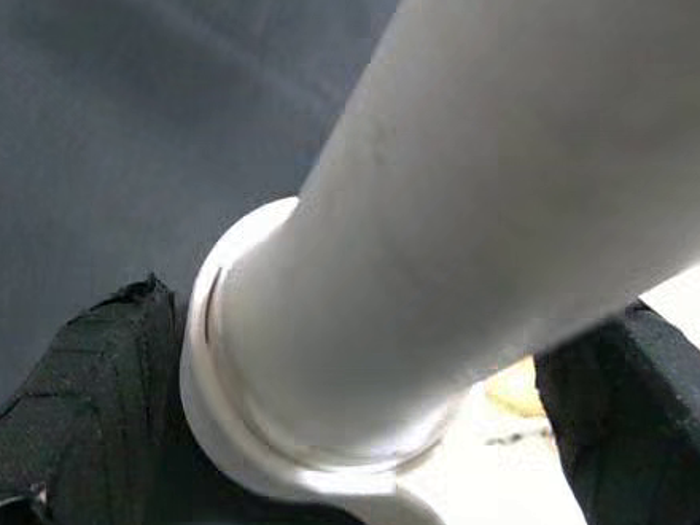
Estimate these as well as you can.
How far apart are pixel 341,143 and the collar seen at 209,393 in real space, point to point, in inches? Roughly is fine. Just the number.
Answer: 2
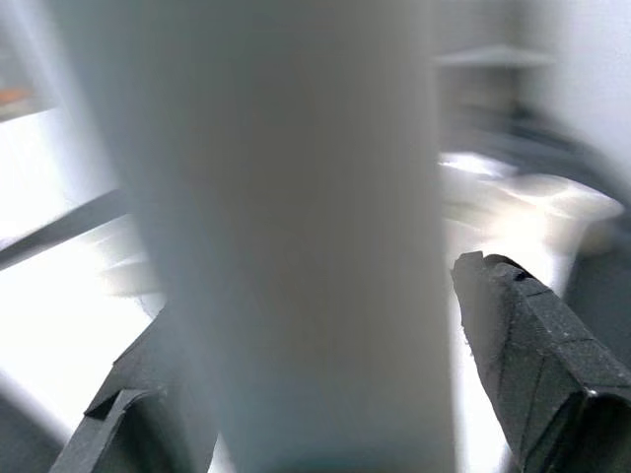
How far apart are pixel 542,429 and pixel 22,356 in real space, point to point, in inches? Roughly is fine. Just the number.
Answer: 12
